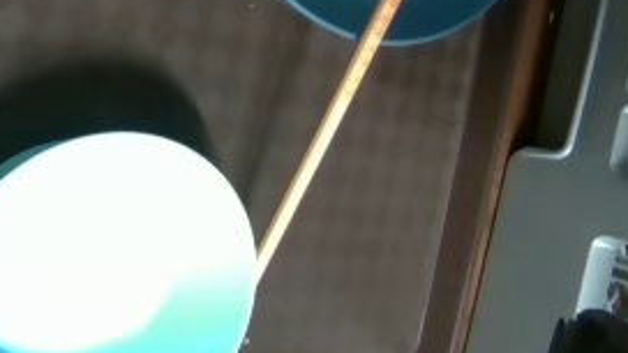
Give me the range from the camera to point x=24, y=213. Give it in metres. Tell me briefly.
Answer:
Roughly 0.268 m.
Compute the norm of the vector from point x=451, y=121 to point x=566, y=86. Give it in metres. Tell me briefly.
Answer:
0.074 m
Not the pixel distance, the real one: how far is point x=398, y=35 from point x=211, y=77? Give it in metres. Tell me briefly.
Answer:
About 0.079 m apart.
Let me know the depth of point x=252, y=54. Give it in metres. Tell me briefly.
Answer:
Somewhere near 0.323 m.
